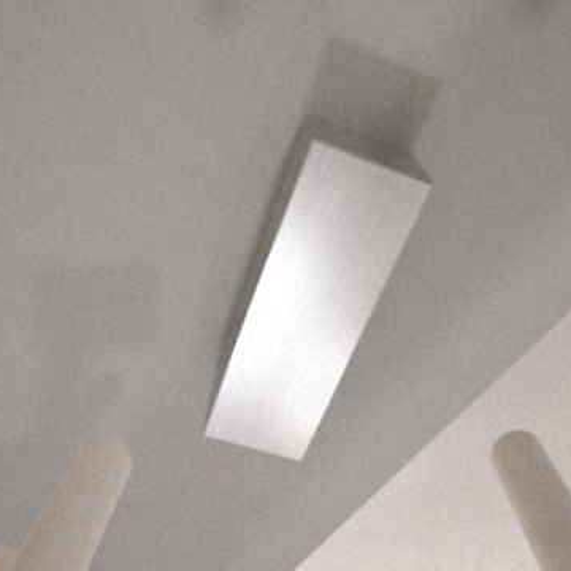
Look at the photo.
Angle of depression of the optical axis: 64°
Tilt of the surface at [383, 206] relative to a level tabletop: 0°
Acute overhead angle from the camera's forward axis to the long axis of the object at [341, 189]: 17°
